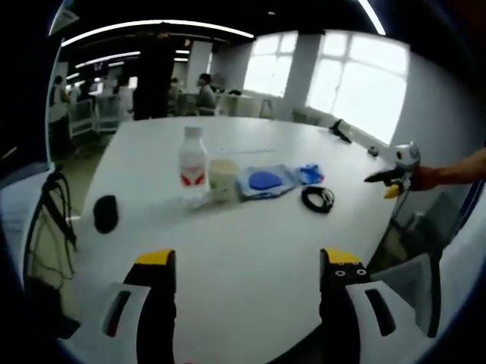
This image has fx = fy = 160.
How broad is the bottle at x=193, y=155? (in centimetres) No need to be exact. about 5 centimetres
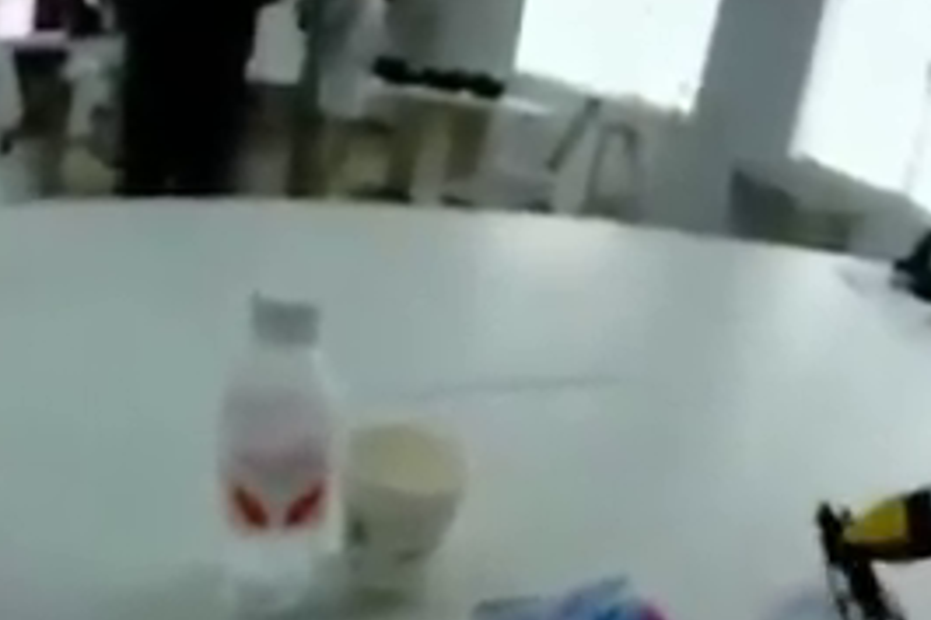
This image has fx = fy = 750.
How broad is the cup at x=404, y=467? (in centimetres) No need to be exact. about 6 centimetres
